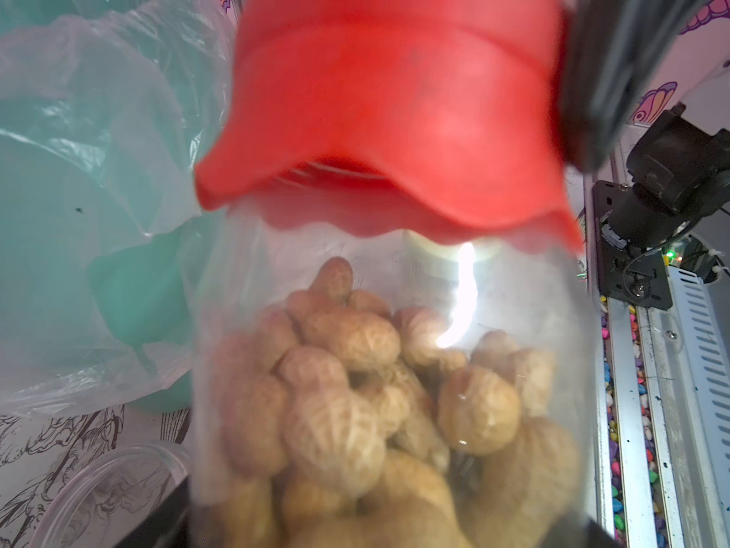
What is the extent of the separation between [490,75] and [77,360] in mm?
197

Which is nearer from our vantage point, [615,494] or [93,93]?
[93,93]

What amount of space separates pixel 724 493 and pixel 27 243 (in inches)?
18.86

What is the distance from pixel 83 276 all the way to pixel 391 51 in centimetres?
14.5

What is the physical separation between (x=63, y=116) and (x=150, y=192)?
3.5 cm

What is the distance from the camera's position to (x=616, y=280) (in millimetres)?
362

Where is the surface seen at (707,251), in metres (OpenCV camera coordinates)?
(0.440, -0.027, 0.385)

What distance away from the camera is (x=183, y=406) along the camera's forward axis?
0.963ft

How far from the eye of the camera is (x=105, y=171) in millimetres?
112

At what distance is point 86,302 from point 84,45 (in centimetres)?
9.2

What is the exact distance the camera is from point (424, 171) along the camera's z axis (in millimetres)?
50

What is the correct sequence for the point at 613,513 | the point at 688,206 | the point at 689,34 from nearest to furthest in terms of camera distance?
the point at 613,513 < the point at 688,206 < the point at 689,34

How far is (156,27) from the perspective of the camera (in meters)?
0.128

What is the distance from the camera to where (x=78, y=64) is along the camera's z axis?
104 millimetres

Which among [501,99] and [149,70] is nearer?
[501,99]

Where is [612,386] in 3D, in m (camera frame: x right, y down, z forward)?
(0.250, 0.106, 0.307)

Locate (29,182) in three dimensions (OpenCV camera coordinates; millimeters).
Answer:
(-105, -27, 97)

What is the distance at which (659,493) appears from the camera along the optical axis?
10.16 inches

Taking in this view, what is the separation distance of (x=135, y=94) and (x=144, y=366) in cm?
13.2

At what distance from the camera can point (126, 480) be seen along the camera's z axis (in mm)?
264

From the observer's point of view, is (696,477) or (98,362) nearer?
(98,362)

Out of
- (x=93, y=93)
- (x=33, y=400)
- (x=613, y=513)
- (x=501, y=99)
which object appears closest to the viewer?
(x=501, y=99)

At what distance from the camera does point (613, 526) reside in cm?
24.6
